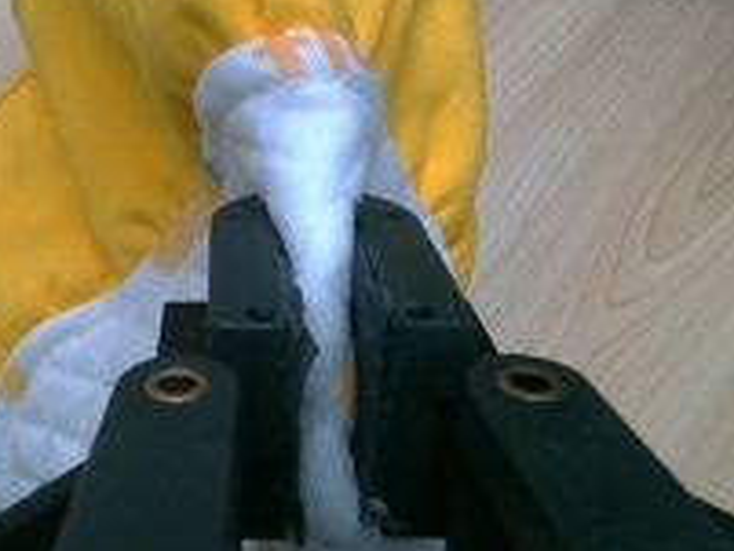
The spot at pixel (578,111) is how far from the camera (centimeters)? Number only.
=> 36.1
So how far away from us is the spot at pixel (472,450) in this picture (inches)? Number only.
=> 2.9
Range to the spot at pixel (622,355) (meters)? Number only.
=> 0.316
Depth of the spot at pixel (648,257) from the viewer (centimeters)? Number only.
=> 33.5
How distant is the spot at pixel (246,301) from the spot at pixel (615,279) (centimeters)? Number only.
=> 27.0
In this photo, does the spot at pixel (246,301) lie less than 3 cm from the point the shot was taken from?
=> No.
